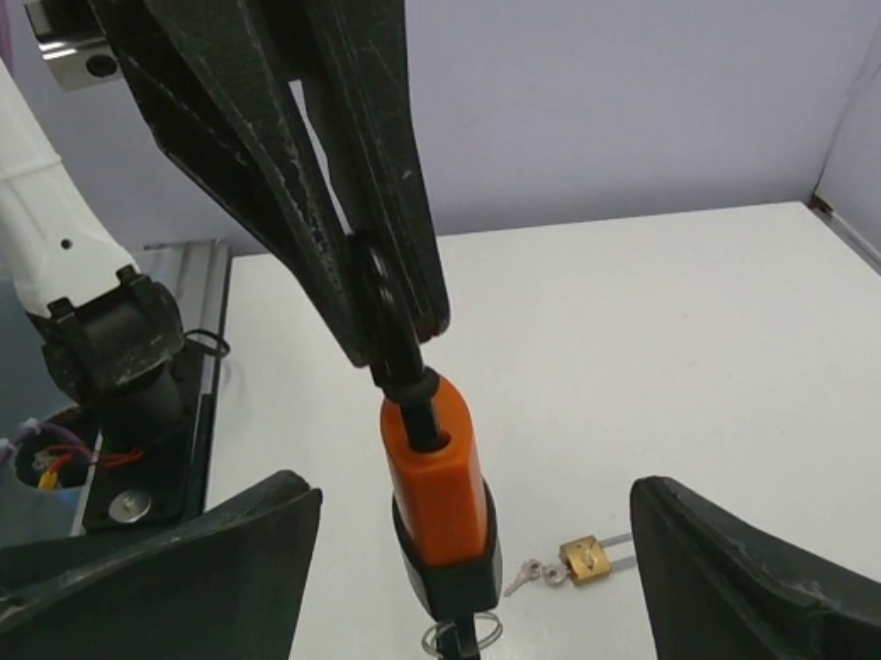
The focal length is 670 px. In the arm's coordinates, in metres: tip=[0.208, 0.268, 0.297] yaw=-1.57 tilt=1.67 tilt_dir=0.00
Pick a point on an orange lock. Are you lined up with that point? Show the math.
Orange lock: pixel (438, 477)
Going straight down, the gripper lands at: (473, 485)
Gap right in the image ≈ -0.007 m
Gap up in the image ≈ -0.008 m
Image right, in the arm's axes = (cos(yaw), sin(yaw)) = (cos(-1.57), sin(-1.57)) = (0.001, -1.000)
Image up, in the arm's axes = (-sin(yaw), cos(yaw)) = (1.000, 0.001)
Move = gap right * image right + gap up * image up = -0.007 * (0.001, -1.000) + (-0.008) * (1.000, 0.001) = (-0.008, 0.007) m
Goal = tip + move = (0.208, 0.268) + (-0.008, 0.007) = (0.200, 0.275) m
Distance to move = sqrt((-0.008)^2 + 0.007^2) = 0.011 m
Lined up (within 0.02 m)? 0.011 < 0.02, so yes
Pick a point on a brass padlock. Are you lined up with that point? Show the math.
Brass padlock: pixel (584, 557)
Going straight down, the gripper lands at: (473, 485)
Gap right in the image ≈ 0.074 m
Gap up in the image ≈ 0.162 m, ignoring height (the point only appears below the landing spot because of the viewpoint)
Image right, in the arm's axes = (cos(yaw), sin(yaw)) = (cos(-1.57), sin(-1.57)) = (0.001, -1.000)
Image up, in the arm's axes = (-sin(yaw), cos(yaw)) = (1.000, 0.001)
Move = gap right * image right + gap up * image up = 0.074 * (0.001, -1.000) + 0.162 * (1.000, 0.001) = (0.162, -0.074) m
Goal = tip + move = (0.208, 0.268) + (0.162, -0.074) = (0.370, 0.194) m
Distance to move = sqrt(0.162^2 + (-0.074)^2) = 0.178 m
Lined up (within 0.02 m)? 0.178 >= 0.02, so no
